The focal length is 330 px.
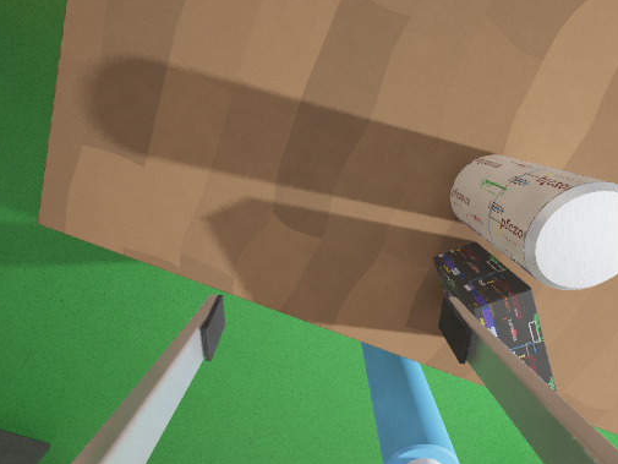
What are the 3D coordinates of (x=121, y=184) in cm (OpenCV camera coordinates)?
(-17.2, -4.4, 30.6)

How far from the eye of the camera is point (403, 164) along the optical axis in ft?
0.960

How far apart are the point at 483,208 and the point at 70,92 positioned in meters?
0.344

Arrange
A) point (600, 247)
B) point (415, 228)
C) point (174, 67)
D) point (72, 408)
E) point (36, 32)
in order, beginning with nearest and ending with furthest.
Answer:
1. point (600, 247)
2. point (174, 67)
3. point (415, 228)
4. point (36, 32)
5. point (72, 408)

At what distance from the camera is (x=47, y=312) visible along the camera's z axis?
48.34 inches

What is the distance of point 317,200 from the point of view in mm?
306

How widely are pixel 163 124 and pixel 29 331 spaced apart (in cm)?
142.6

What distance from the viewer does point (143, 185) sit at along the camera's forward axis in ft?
1.002

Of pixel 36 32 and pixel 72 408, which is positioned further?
pixel 72 408

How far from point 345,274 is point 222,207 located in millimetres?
137

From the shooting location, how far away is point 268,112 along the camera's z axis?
28.0 centimetres

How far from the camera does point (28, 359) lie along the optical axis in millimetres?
1306

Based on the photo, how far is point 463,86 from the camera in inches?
10.61

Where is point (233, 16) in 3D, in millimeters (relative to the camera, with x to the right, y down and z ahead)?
(-59, -167, 257)

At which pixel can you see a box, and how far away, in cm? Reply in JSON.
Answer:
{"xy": [497, 303], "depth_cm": 23.7}

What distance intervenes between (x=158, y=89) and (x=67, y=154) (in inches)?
4.14

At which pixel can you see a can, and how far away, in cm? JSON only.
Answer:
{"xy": [543, 219], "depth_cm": 18.2}

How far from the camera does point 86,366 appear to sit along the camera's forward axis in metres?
1.311
